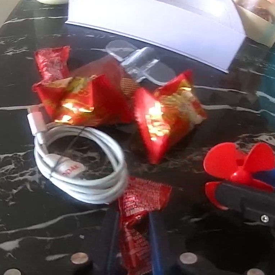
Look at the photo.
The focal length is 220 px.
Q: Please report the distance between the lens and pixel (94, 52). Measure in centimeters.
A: 22.2 cm.
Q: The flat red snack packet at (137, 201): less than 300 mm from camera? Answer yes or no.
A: Yes.
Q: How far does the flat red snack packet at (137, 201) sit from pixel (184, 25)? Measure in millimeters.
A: 197 mm.
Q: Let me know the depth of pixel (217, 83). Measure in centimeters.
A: 23.3 cm.
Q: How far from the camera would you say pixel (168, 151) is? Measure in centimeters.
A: 16.4 cm.
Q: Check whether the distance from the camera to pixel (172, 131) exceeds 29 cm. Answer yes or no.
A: No.
